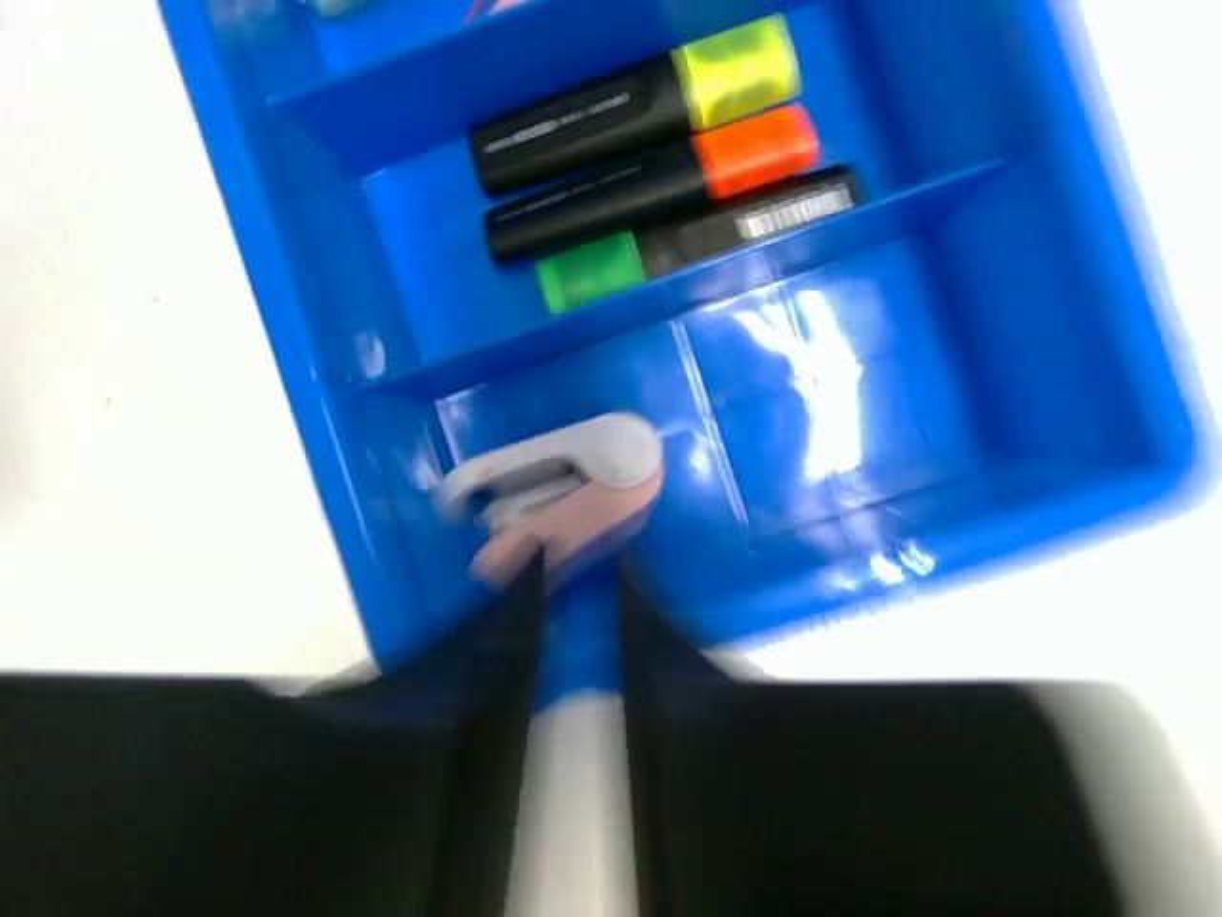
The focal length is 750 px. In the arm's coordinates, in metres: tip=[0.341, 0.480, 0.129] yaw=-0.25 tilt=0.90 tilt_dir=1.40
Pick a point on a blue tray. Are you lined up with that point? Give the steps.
Blue tray: at (909, 390)
Where the gripper would land if lowered vertically: (624, 521)
Error right in the image ≈ 0.094 m
Error up in the image ≈ 0.045 m
Image right, in the arm's axes = (cos(yaw), sin(yaw)) = (cos(-0.25), sin(-0.25)) = (0.969, -0.247)
Image up, in the arm's axes = (-sin(yaw), cos(yaw)) = (0.247, 0.969)
Move = error right × image right + error up × image up = 0.094 × (0.969, -0.247) + 0.045 × (0.247, 0.969) = (0.102, 0.020) m
Target = tip + move = (0.341, 0.480) + (0.102, 0.020) = (0.443, 0.500) m
Distance to move = √(0.102² + 0.020²) = 0.104 m
Lined up (within 0.02 m)? 0.104 ≥ 0.02, so no
